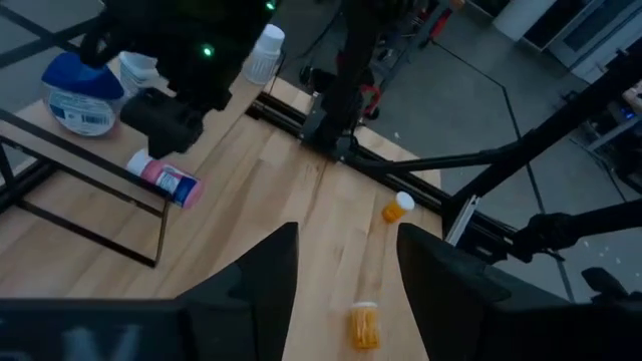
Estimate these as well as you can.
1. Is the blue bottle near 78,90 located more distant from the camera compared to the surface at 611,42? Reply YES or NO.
NO
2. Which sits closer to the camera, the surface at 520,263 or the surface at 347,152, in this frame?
the surface at 347,152
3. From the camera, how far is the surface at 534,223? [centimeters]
84 centimetres
